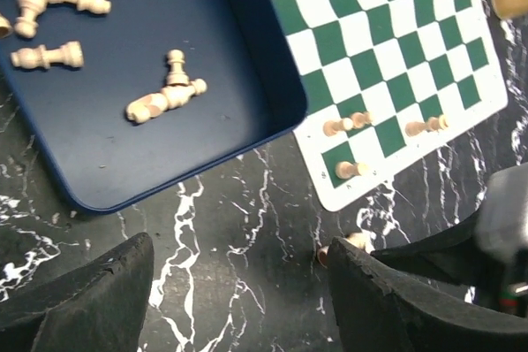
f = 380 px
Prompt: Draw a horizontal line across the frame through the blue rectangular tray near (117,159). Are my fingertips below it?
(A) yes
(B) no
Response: (A)

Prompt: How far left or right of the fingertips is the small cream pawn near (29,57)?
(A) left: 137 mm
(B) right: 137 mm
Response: (A)

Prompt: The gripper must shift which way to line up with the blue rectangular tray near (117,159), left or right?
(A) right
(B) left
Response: (B)

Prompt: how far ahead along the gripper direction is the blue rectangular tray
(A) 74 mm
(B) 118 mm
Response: (B)

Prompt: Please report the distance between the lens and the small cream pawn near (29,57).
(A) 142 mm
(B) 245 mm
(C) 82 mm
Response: (B)

